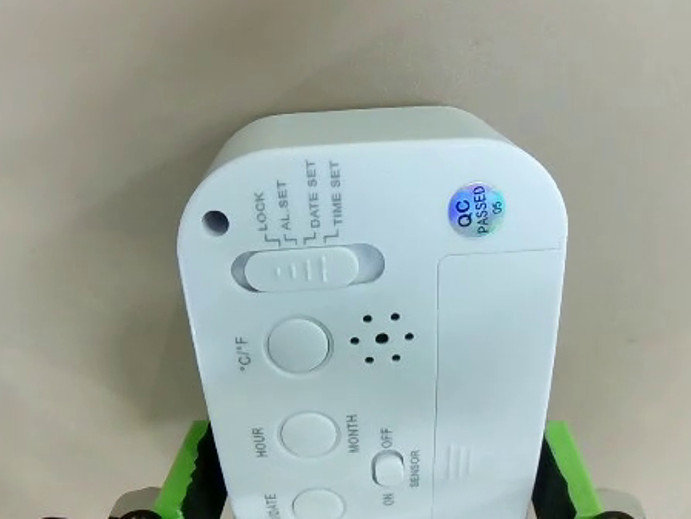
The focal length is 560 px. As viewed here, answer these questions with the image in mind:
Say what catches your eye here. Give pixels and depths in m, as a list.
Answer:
- round sticker (476, 210): 0.092 m

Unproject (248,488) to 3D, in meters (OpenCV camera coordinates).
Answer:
(-0.021, 0.049, 0.112)

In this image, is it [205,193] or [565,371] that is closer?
[205,193]

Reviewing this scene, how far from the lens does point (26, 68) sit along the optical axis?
12.1 centimetres

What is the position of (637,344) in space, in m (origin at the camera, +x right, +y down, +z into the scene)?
(0.093, 0.026, 0.159)

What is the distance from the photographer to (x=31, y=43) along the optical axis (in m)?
0.119

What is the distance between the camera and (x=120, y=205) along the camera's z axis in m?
0.136

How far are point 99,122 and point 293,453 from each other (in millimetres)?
92

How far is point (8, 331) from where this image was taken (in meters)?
0.147

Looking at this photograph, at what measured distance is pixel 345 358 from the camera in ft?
0.331

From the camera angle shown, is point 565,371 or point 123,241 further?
point 565,371

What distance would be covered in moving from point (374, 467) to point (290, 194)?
2.36 inches

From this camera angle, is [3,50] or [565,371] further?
[565,371]

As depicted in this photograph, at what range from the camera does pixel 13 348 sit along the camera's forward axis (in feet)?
0.491

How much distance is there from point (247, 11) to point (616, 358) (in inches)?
5.73

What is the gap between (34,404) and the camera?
0.157m

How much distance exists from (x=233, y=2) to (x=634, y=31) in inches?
4.01

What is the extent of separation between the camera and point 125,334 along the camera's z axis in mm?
150
